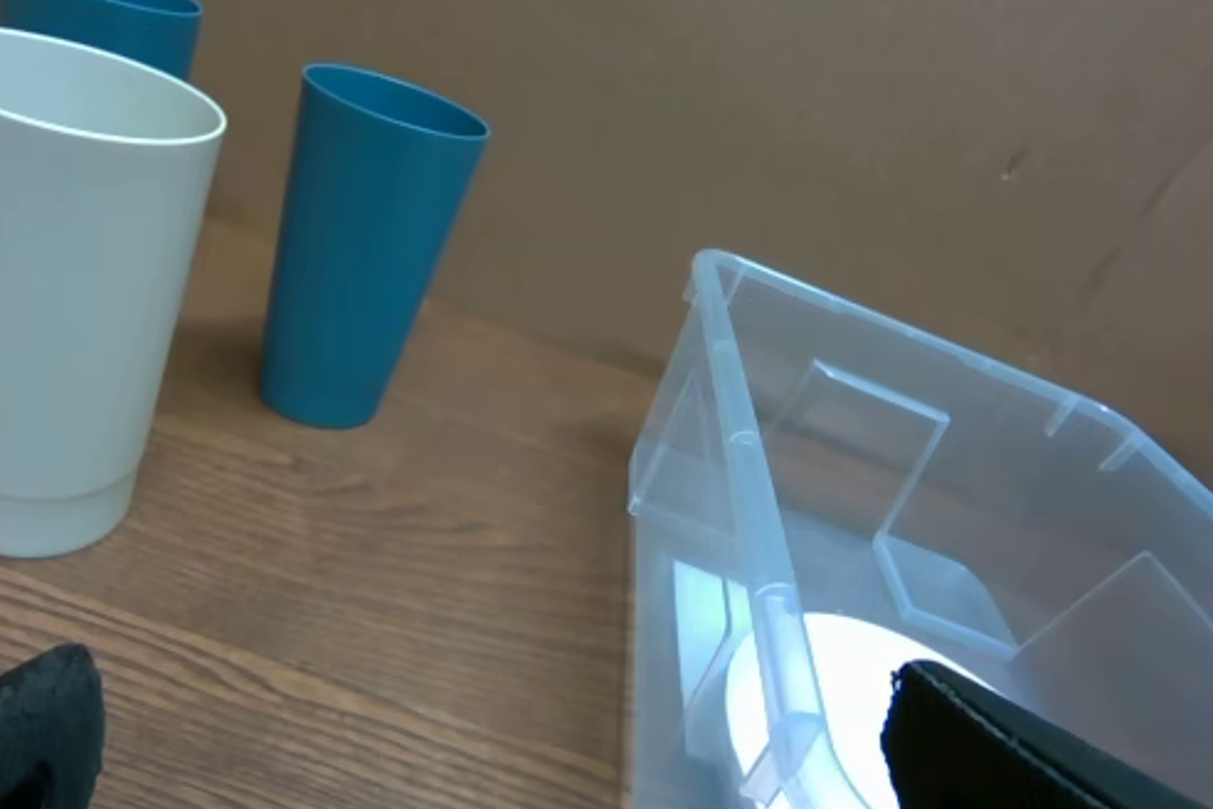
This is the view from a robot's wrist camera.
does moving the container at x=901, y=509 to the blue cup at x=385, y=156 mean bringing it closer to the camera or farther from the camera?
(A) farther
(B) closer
(B) closer
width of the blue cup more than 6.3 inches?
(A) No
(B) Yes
(A) No
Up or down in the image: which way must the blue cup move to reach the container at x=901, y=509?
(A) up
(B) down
(B) down
